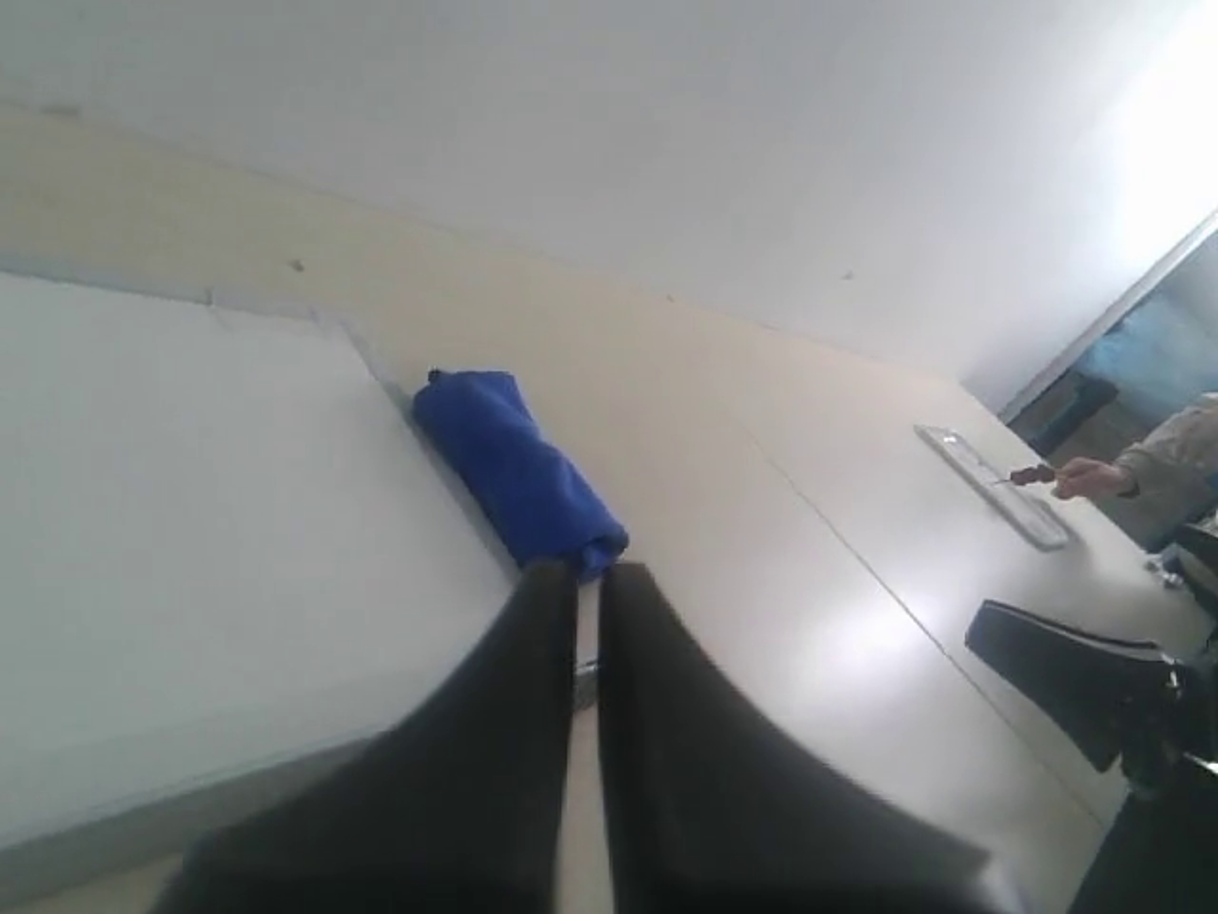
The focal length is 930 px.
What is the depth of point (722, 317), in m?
1.129
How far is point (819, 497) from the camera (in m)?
0.848
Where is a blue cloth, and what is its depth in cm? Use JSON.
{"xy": [516, 471], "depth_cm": 53.8}
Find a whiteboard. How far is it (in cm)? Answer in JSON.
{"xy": [193, 496], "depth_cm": 42.7}
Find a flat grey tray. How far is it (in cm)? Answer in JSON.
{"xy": [990, 486], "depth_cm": 122.0}
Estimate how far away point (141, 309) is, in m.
0.510
